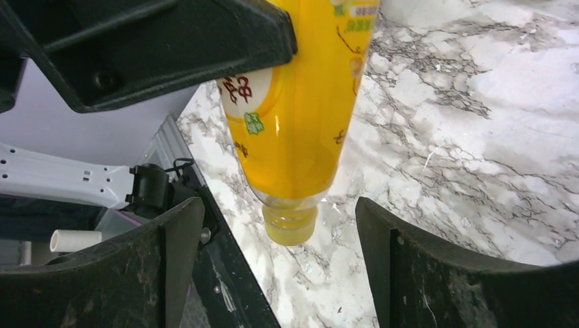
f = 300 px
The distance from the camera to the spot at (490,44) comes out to 338 mm.
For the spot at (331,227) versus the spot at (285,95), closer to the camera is the spot at (285,95).
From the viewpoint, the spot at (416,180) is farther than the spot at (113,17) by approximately 263 mm.
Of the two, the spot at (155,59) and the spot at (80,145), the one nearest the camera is the spot at (155,59).
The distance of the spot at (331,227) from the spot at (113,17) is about 359 mm.
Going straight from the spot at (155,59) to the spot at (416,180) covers 325 mm.
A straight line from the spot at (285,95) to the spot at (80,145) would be 787 mm long.
